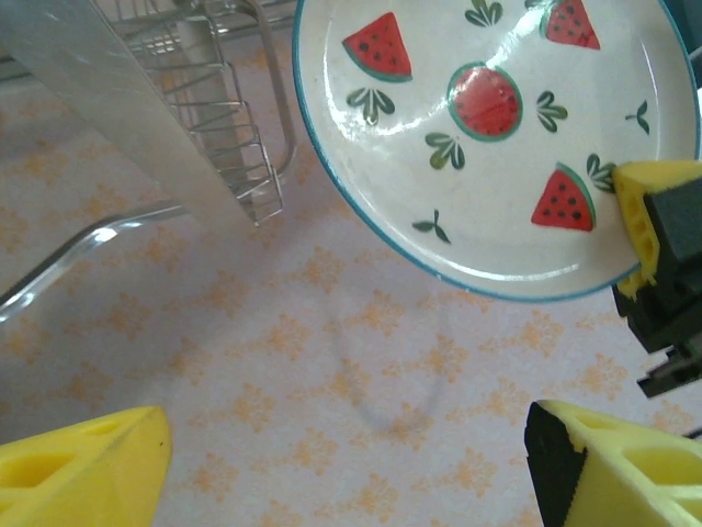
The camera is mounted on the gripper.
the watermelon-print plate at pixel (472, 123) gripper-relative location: 5.7 centimetres right; 4.3 centimetres up; 14.7 centimetres forward
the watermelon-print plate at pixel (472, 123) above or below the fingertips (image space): above
